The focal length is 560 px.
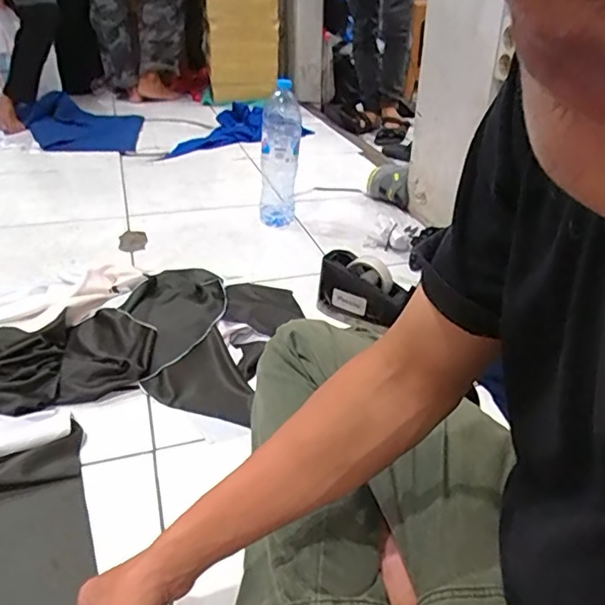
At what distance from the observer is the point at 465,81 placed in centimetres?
112.2

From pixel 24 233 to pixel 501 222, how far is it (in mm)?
1164

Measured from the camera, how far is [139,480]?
0.684 meters

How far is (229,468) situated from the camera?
0.708m

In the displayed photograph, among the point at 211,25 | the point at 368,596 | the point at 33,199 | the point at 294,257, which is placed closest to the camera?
the point at 368,596

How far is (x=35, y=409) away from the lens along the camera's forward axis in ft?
2.434

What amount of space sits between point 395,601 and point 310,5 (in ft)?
7.149

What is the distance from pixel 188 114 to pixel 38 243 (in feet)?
3.614

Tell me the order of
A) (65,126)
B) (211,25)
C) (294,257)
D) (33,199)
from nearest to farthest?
1. (294,257)
2. (33,199)
3. (65,126)
4. (211,25)

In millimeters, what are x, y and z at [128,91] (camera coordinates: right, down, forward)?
(-673, -816, 2165)

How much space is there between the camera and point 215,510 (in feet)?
1.495

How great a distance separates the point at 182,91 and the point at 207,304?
1720mm

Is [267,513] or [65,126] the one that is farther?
[65,126]

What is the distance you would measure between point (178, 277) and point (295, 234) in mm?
390

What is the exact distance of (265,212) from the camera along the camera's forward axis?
51.57 inches

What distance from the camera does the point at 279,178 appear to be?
1.275 m

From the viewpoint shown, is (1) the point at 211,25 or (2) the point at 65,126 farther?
(1) the point at 211,25

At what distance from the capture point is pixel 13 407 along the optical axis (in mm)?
728

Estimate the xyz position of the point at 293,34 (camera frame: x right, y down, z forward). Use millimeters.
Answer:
(-35, -1042, 2181)

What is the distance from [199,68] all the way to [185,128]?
528 millimetres

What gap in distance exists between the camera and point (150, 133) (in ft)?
6.242

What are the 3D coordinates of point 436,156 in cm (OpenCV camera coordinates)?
(29.5, -32.1, 123.1)

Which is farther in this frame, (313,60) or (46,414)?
(313,60)
